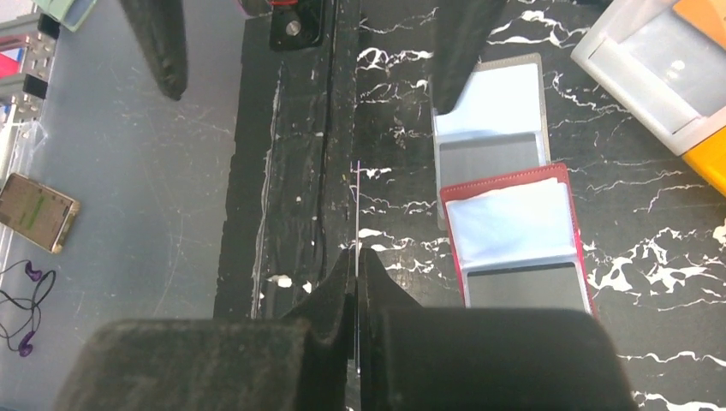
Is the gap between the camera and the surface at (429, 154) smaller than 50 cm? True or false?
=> True.
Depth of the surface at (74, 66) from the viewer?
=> 58.8 cm or so.
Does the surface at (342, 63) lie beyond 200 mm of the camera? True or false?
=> True.
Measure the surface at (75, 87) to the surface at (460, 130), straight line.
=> Close to 60.0 cm.
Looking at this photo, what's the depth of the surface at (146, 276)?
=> That's 45.7 cm.
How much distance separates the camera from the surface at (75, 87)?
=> I'd estimate 57.7 cm.
